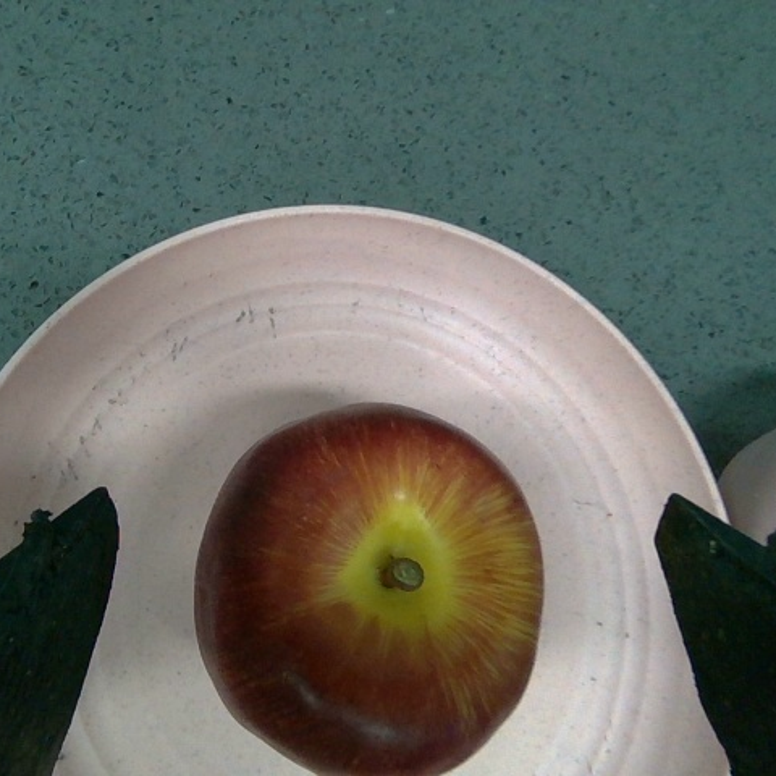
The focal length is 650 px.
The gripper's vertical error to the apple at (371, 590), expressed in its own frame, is 2.4cm down.
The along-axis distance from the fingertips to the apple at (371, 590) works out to 0.7cm.
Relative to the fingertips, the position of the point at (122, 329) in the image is higher.
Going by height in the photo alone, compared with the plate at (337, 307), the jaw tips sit lower.
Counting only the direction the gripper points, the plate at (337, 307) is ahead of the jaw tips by 11.3cm.
